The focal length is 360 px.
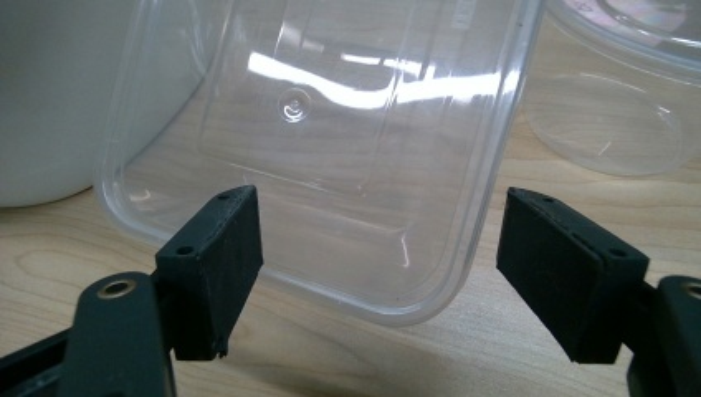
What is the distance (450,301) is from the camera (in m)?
0.139

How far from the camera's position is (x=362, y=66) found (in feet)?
0.705

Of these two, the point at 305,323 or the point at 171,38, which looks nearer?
the point at 305,323

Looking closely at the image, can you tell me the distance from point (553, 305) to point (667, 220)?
13.2 centimetres

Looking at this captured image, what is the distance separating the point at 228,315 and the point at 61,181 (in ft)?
0.432

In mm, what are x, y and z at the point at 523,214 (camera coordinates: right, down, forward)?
(43, 4, 89)

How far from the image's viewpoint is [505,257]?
0.320ft

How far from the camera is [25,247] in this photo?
0.150 m

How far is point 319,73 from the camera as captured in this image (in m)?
0.214

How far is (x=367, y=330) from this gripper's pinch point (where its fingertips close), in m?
0.046

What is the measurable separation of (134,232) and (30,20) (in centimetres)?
8.4

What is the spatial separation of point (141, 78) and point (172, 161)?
0.138ft

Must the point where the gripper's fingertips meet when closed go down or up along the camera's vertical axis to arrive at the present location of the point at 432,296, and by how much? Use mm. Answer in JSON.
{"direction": "down", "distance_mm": 32}

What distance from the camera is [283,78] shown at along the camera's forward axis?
0.213 m

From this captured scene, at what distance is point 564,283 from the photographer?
2.99 inches

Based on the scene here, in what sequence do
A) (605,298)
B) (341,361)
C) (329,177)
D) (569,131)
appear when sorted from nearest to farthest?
1. (605,298)
2. (341,361)
3. (329,177)
4. (569,131)

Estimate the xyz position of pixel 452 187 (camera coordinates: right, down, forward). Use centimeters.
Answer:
(4.9, -0.5, 17.3)

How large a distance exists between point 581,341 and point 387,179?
0.114m

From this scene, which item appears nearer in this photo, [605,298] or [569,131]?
[605,298]

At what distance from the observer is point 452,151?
18.7cm

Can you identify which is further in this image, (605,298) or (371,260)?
(371,260)

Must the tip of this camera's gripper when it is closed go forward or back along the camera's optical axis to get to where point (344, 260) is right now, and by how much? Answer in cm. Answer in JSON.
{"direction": "forward", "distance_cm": 3.7}

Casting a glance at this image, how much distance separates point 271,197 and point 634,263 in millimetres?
136

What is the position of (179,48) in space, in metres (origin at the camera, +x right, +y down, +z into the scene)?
(-0.094, -0.082, 0.196)

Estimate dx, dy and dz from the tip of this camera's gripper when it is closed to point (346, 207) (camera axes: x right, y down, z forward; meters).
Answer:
(-0.010, -0.002, 0.053)

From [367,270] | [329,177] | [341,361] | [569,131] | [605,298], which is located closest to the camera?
[605,298]

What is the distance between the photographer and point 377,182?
0.175m
